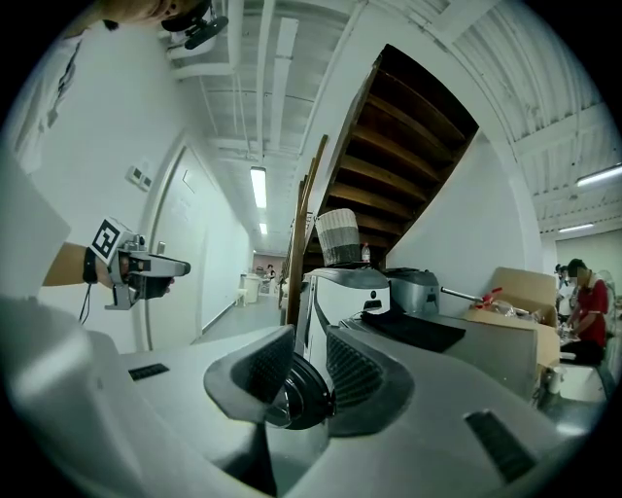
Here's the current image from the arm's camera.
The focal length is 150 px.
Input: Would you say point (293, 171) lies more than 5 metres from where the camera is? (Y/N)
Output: N
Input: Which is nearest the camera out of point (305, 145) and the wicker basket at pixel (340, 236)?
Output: wicker basket at pixel (340, 236)
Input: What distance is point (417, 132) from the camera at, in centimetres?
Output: 89.7
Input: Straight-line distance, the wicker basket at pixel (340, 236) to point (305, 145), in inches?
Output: 43.4
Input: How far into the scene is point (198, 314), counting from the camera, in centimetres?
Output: 156.0
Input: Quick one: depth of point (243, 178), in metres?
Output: 2.275
